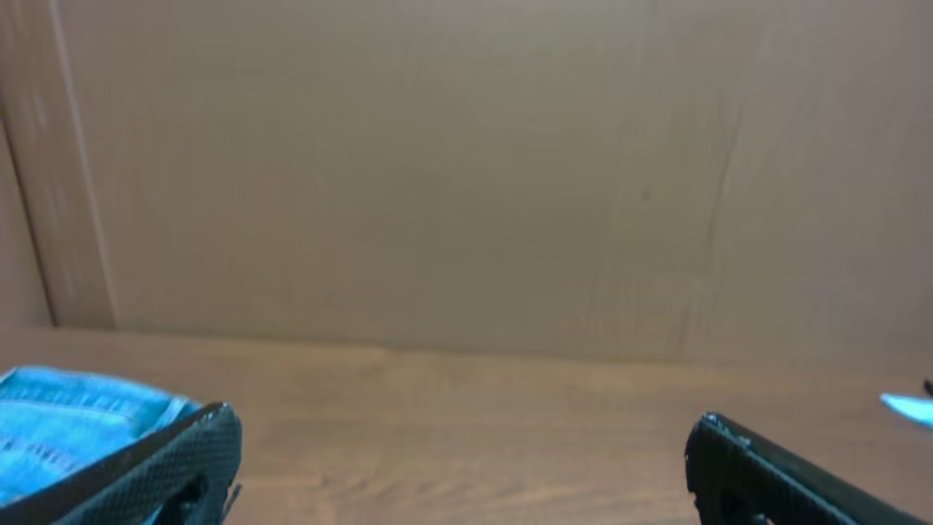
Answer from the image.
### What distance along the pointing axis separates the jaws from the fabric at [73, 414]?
I'd say 21.4 centimeters.

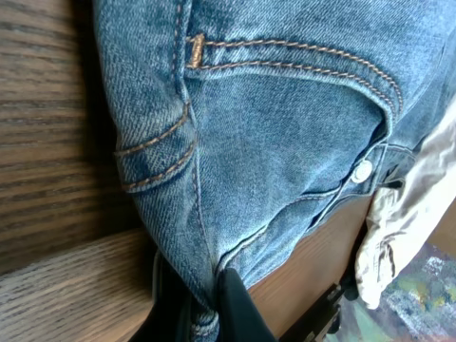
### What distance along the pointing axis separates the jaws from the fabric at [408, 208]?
I'd say 27.6 centimeters.

